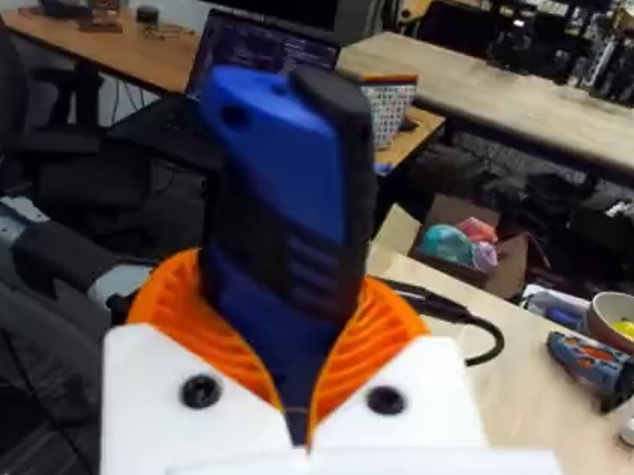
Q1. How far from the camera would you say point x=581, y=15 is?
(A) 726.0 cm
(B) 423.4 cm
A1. B

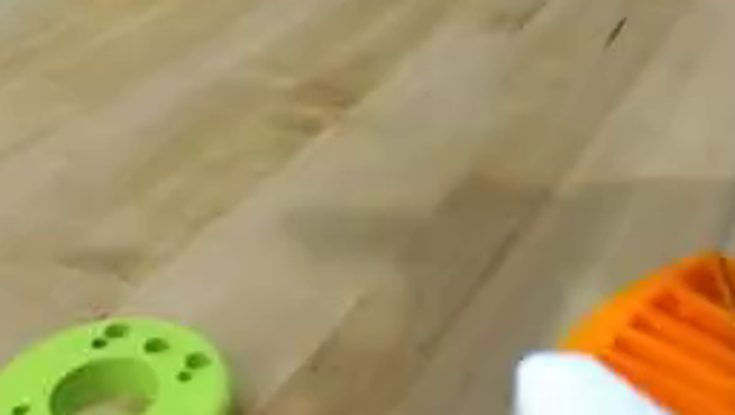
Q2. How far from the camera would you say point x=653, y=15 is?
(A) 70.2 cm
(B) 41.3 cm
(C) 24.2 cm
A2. A

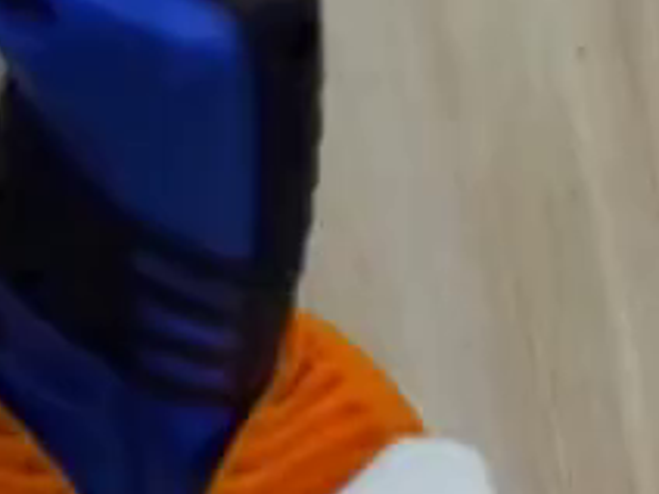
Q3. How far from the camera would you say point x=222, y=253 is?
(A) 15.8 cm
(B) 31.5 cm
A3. A

